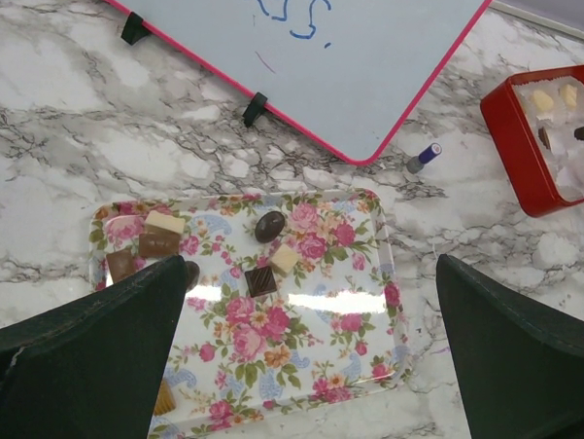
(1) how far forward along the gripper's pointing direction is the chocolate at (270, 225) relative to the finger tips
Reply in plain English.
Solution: Approx. 18.0 centimeters.
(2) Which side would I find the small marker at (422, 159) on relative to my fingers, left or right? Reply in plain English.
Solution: Right, that's it.
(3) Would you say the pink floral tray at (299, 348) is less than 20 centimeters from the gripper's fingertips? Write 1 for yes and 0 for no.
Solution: 0
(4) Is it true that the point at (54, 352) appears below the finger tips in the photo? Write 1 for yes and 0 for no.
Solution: 1.
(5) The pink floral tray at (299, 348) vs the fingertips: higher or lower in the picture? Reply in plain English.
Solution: In the picture, the pink floral tray at (299, 348) appears lower than the fingertips.
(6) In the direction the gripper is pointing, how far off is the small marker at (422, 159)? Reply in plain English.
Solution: Close to 28.1 centimeters.
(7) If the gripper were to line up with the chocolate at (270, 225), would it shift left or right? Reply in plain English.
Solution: The answer is left.
